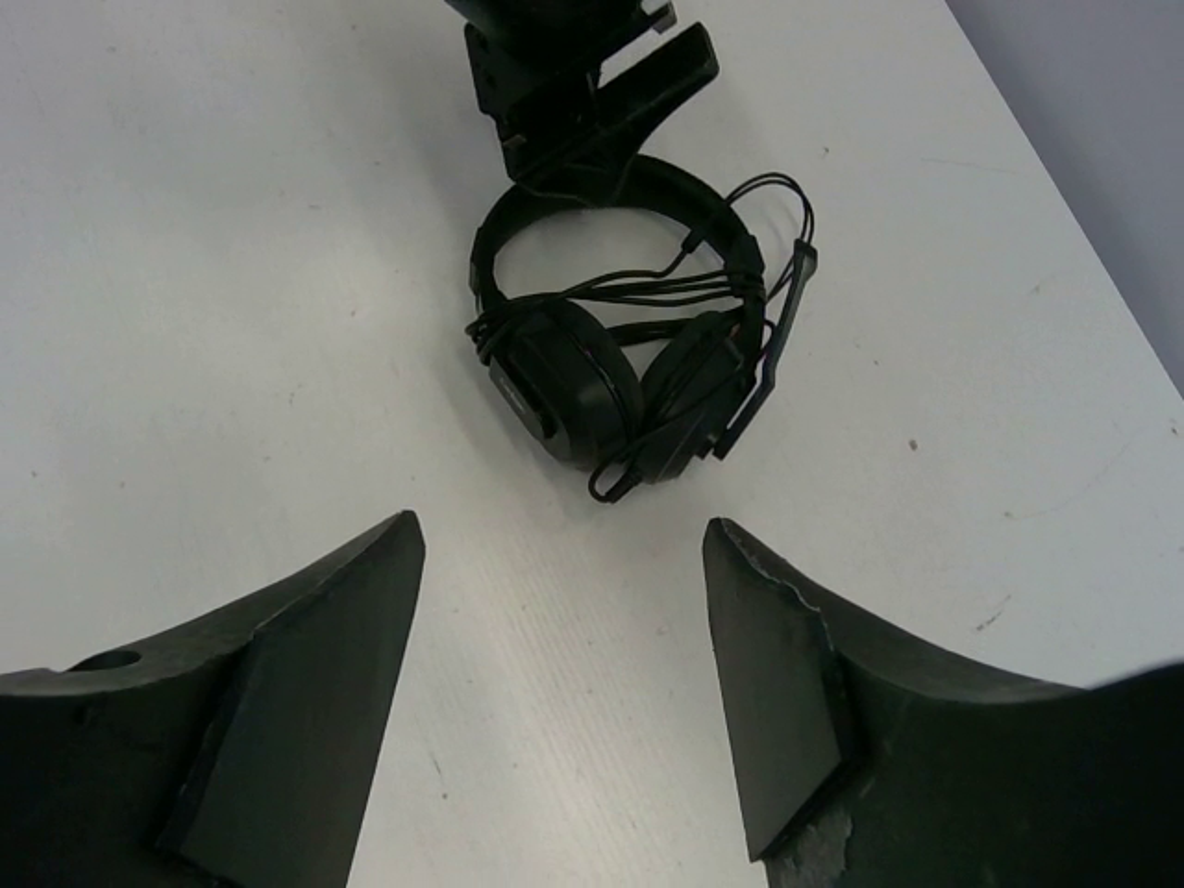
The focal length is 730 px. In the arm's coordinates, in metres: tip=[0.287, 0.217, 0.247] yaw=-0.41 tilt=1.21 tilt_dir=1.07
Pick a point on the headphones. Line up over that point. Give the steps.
Headphones: pixel (561, 369)
Going straight down, the gripper lands at: (476, 626)
Offset right in the image ≈ 0.027 m
Offset up in the image ≈ 0.111 m
Image right, in the arm's axes = (cos(yaw), sin(yaw)) = (cos(-0.41), sin(-0.41)) = (0.917, -0.399)
Image up, in the arm's axes = (-sin(yaw), cos(yaw)) = (0.399, 0.917)
Move = offset right × image right + offset up × image up = 0.027 × (0.917, -0.399) + 0.111 × (0.399, 0.917) = (0.069, 0.091) m
New position = tip + move = (0.287, 0.217) + (0.069, 0.091) = (0.356, 0.308) m
Distance to move = √(0.069² + 0.091²) = 0.114 m
Already lined up (within 0.02 m)? 0.114 ≥ 0.02, so no
